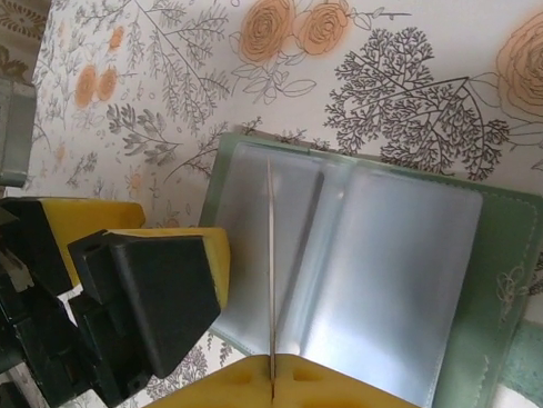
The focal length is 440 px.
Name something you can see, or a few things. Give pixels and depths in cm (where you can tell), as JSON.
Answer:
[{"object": "thin credit card", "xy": [271, 246]}, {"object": "grey-green card holder", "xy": [508, 279], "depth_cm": 14.4}]

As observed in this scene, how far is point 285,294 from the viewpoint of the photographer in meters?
0.195

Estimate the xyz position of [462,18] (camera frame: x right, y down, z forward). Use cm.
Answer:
(7.4, -7.2, 16.8)

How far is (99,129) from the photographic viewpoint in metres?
0.355

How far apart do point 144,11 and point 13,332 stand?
0.257 metres

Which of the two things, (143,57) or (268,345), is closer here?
(268,345)

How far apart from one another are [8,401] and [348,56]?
403 millimetres

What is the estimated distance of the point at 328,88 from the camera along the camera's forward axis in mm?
206

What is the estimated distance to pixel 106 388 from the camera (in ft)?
0.525

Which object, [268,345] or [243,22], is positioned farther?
[243,22]

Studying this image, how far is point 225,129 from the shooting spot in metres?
0.250

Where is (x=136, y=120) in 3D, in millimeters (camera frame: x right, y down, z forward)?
(-99, -61, 317)

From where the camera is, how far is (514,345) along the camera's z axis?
0.460 ft

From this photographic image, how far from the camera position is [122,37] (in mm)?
350

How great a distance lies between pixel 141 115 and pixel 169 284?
0.183 metres

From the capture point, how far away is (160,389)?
0.256 m

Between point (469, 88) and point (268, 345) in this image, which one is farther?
point (268, 345)

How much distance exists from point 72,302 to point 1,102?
0.082 metres
